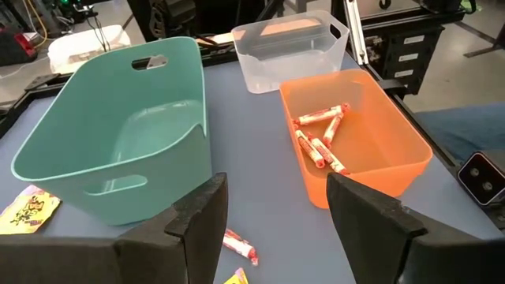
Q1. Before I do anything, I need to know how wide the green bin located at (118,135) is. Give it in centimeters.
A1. 25.7 cm

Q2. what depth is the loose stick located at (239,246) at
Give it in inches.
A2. 10.4 in

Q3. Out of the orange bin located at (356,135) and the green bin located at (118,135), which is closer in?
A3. the orange bin

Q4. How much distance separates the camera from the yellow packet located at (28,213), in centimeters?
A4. 34.1 cm

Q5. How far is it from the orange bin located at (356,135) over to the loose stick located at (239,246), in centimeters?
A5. 22.3 cm

